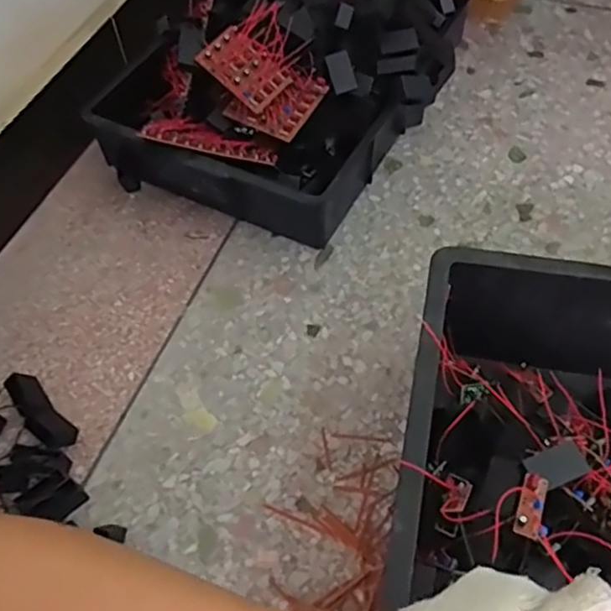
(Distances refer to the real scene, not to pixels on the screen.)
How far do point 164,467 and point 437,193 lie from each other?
19.24 inches

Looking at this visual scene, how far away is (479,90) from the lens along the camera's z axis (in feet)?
3.220

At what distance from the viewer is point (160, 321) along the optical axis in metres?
0.760

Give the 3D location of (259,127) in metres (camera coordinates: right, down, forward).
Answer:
(-0.054, -0.215, 0.795)

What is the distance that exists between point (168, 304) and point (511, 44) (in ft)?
2.294

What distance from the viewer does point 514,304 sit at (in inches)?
23.67

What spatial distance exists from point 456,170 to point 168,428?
0.512m

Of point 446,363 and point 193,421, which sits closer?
point 446,363

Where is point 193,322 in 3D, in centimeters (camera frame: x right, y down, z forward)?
(-12.8, 2.0, 76.3)

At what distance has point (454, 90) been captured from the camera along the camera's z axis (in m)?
0.984

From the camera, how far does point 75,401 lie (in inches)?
28.08

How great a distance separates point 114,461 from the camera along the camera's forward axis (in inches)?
26.39

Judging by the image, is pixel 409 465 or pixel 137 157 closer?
pixel 409 465

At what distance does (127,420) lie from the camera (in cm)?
69.5

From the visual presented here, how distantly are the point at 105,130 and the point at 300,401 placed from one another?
1.335 feet

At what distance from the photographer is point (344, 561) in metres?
0.603

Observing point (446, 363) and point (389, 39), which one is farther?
point (389, 39)

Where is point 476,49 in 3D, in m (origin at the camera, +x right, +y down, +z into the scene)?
(0.277, -0.415, 1.039)

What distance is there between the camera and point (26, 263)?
0.821 meters

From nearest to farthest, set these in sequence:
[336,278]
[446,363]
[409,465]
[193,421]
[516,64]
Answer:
[409,465]
[446,363]
[193,421]
[336,278]
[516,64]

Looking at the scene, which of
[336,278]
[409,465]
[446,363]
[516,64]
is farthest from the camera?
[516,64]

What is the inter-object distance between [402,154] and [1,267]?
536 mm

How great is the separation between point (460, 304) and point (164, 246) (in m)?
0.394
